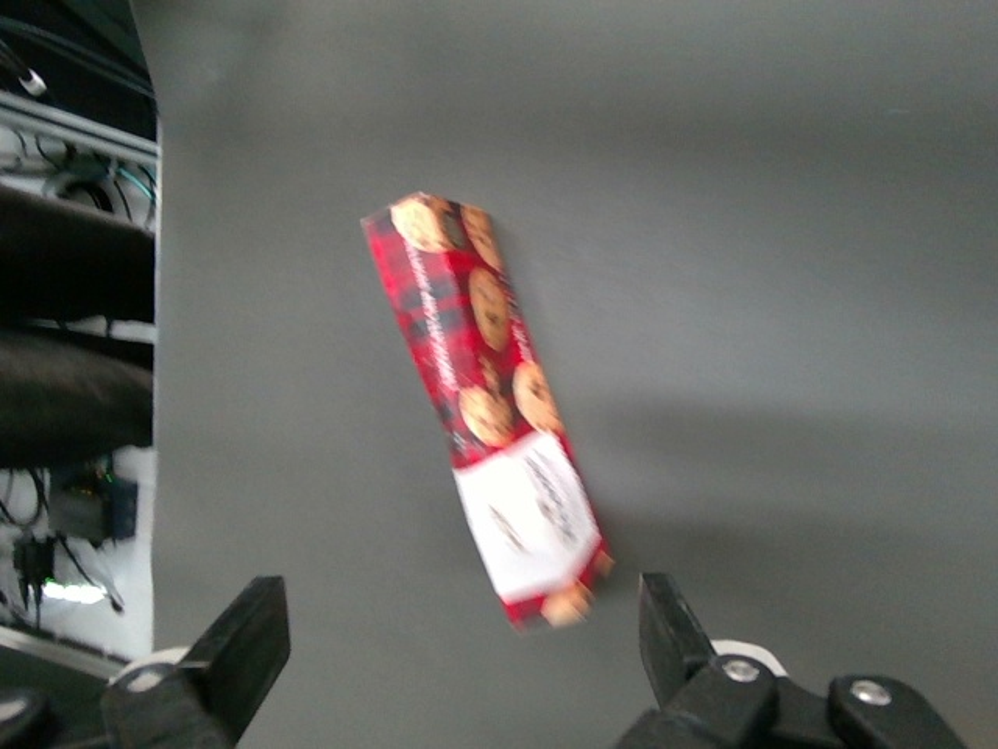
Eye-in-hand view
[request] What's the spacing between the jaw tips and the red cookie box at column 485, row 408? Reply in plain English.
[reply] The distance from the fingertips to the red cookie box at column 485, row 408 is 7.2 inches.
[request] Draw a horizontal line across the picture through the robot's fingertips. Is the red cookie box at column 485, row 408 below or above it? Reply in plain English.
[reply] The red cookie box at column 485, row 408 appears above the robot's fingertips in the picture.
